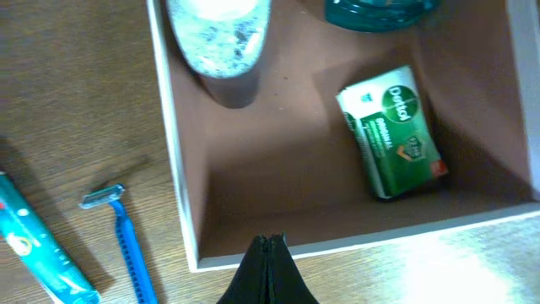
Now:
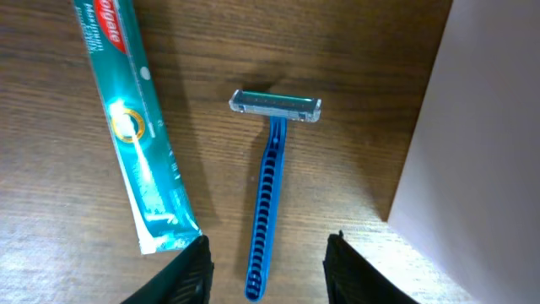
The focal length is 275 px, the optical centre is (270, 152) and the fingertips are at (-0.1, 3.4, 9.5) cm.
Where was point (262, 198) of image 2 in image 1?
[126, 254]
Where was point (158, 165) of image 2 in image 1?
[48, 261]
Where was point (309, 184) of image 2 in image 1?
[159, 232]
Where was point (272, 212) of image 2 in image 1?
[135, 260]
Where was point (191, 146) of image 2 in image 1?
[75, 239]
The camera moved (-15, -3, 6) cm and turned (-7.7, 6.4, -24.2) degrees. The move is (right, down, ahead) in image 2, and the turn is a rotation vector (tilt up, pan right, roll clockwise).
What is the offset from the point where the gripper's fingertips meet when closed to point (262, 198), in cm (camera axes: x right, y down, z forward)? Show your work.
Match in image 1: (126, 254)
Lens distortion: small
With the camera's turn undone = (126, 254) rotated by (7.7, -6.4, 24.2) degrees = (66, 144)
Disparity in x = 66 - 262 = -196 px
Pixels from centre = 66 - 270 = -204 px
Depth = (focal length · move right - pixels from centre · move ahead) / disparity = (275 · (-15) - (-204) · 6) / (-196) = (-4125 - (-1224)) / (-196) = -2901 / (-196) = 14.8 cm
Right of the camera = (x - centre x) · depth / focal length = (262 - 270) · 14.8 / 275 = -0.4 cm
Down from the camera = (y - centre y) · depth / focal length = (198 - 152) · 14.8 / 275 = 2.5 cm
Offset = (right, down, depth) - fingertips = (-0.4, 2.5, 14.8) - (-0.1, 3.4, 9.5) = (-0.3, -0.9, 5.3) cm
Is that point where the fingertips would close? no
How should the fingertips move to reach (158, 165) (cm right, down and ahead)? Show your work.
Match in image 1: (48, 261)
Lens distortion: small
With the camera's turn undone = (48, 261) rotated by (7.7, -6.4, 24.2) degrees = (-23, 117)
Disparity in x = -23 - 158 = -181 px
Pixels from centre = -23 - 270 = -293 px
Depth = (focal length · move right - pixels from centre · move ahead) / disparity = (275 · (-15) - (-293) · 6) / (-181) = (-4125 - (-1758)) / (-181) = -2367 / (-181) = 13.1 cm
Right of the camera = (x - centre x) · depth / focal length = (158 - 270) · 13.1 / 275 = -5.3 cm
Down from the camera = (y - centre y) · depth / focal length = (165 - 152) · 13.1 / 275 = 0.6 cm
Offset = (right, down, depth) - fingertips = (-5.3, 0.6, 13.1) - (-0.1, 3.4, 9.5) = (-5.2, -2.8, 3.6) cm
Is that point where the fingertips would close? no
